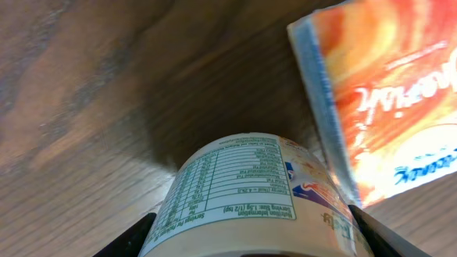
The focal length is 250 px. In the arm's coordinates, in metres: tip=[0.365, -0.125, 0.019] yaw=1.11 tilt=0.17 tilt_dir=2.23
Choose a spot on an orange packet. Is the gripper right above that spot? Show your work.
Orange packet: pixel (386, 55)
Going straight down, the gripper lands at: (243, 194)
Offset right in the image: about 0.055 m
Offset up in the image: about 0.065 m
Image right, in the arm's axes = (cos(yaw), sin(yaw)) = (cos(1.11), sin(1.11)) = (0.445, 0.896)
Image up, in the arm's axes = (-sin(yaw), cos(yaw)) = (-0.896, 0.445)
Move = offset right * image right + offset up * image up = 0.055 * (0.445, 0.896) + 0.065 * (-0.896, 0.445) = (-0.034, 0.078) m
Target = tip + move = (0.365, -0.125) + (-0.034, 0.078) = (0.331, -0.047) m
Length of the move = sqrt((-0.034)^2 + 0.078^2) = 0.085 m
Lined up (within 0.02 m)? 0.085 >= 0.02, so no
